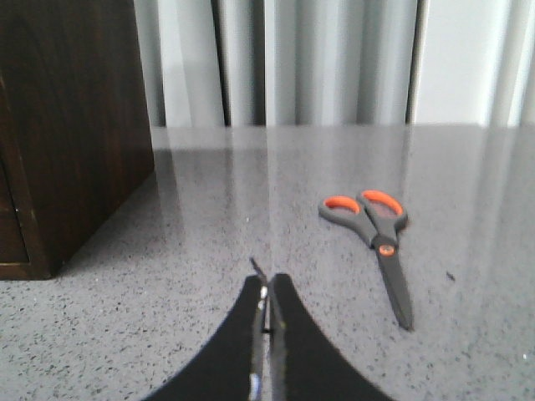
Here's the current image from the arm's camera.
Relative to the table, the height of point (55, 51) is 16 centimetres.
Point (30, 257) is 2 centimetres above the table.
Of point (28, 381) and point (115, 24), point (115, 24) is higher.
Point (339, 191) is 0 centimetres above the table.
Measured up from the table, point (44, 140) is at 10 centimetres.
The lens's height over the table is 17 centimetres.
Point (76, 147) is 8 centimetres above the table.
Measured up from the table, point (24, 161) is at 9 centimetres.
